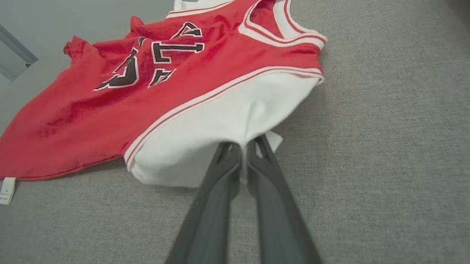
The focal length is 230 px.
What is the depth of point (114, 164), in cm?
22.9
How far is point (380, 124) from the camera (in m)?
0.17
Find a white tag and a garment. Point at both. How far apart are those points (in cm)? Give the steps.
White tag: pixel (5, 195), depth ≈ 26.3 cm
Garment: pixel (165, 91), depth ≈ 25.1 cm
Offset in the image plane ≈ 22.9 cm
Depth offset = 26.3 - 25.1 = 1.2 cm
Straight-line distance = √(offset in the image plane² + depth offset²) = √(22.9² + 1.2²) = 22.9 cm
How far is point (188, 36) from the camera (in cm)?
29.0
